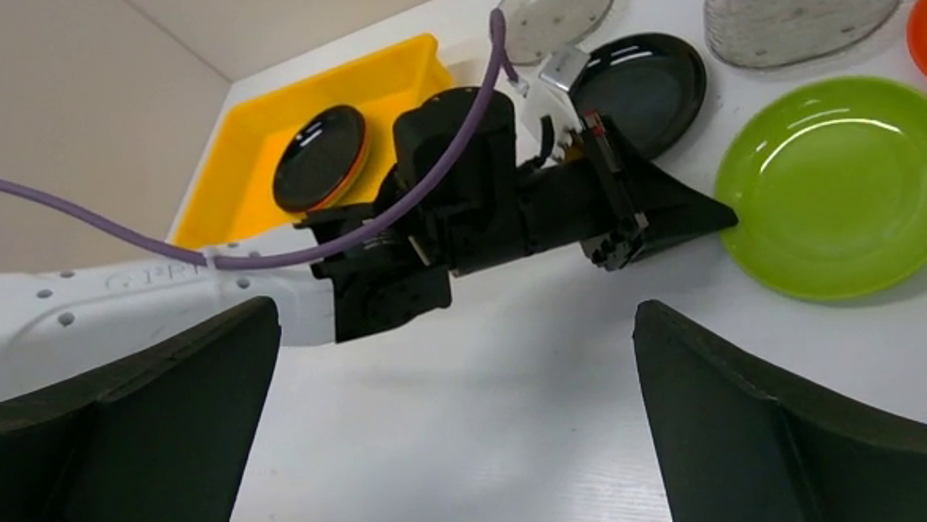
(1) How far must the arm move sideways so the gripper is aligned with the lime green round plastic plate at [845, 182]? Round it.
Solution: Close to 26 cm to the right.
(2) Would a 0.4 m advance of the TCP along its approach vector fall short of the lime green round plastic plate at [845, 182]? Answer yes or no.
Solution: no
